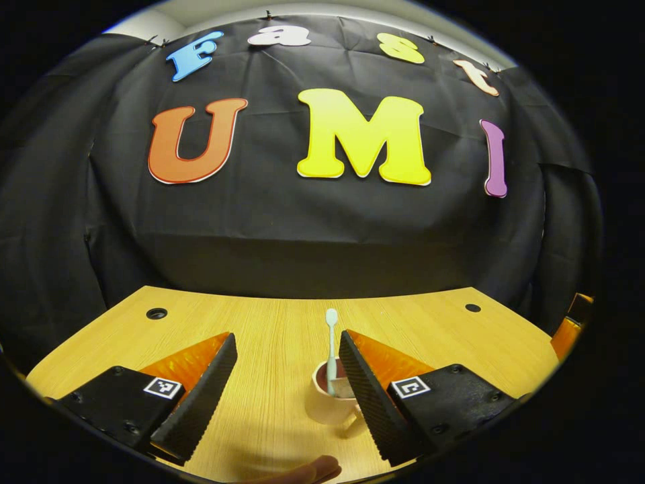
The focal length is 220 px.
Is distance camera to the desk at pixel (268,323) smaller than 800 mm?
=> Yes.
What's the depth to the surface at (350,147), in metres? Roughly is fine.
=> 0.45
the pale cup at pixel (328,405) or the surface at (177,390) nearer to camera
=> surface at (177,390)
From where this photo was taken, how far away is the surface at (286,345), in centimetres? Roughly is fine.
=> 32
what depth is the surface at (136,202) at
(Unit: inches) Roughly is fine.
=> 15
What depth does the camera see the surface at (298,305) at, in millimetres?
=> 456
